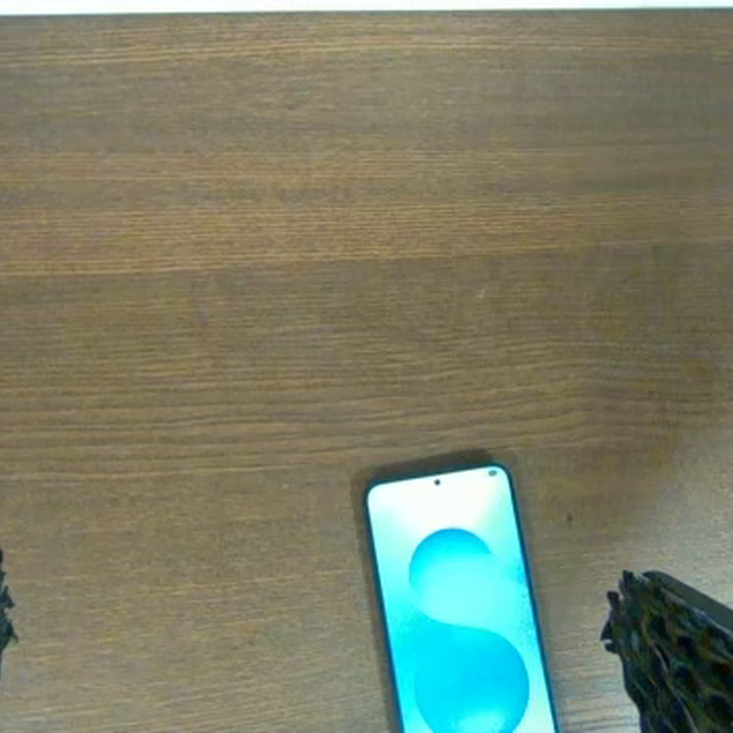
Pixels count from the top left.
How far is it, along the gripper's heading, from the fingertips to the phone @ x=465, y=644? 156 mm from the fingertips.
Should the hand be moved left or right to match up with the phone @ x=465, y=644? The phone @ x=465, y=644? right.
